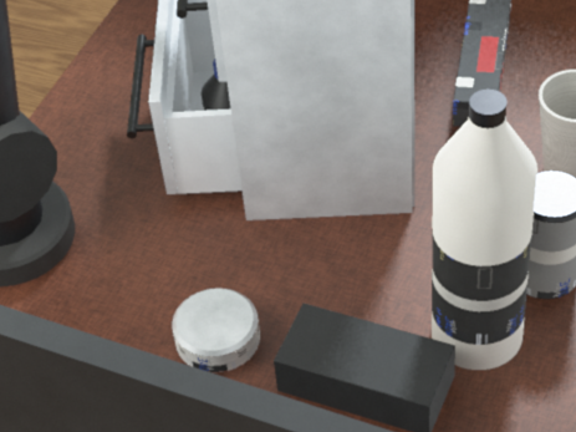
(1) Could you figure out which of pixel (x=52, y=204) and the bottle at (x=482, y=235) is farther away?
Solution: Pixel (x=52, y=204).
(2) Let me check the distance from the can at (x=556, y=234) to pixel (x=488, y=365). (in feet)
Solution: It's about 0.5 ft.
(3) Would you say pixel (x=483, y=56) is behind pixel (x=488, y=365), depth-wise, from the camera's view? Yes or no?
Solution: yes
